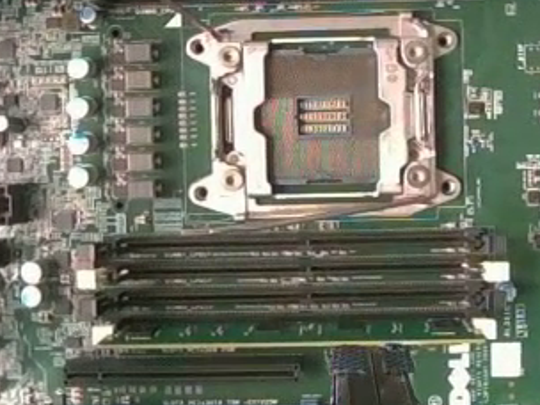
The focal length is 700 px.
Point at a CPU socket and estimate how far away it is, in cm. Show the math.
Location: (322, 100)
Opposite edges: (211, 120), (433, 113)
Size in pixels = sqrt((433 - 211)^2 + (120 - 113)^2) = 222 px
Actual size ≈ 8.3 cm
Distance from the camera = focal length * actual size / size in pixels = 700 * 8.3 / 222 = 26.2 cm
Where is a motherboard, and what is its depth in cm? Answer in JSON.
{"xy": [279, 135], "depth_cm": 26.6}
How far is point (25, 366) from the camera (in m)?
0.27
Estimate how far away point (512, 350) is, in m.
0.27
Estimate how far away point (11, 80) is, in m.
0.27
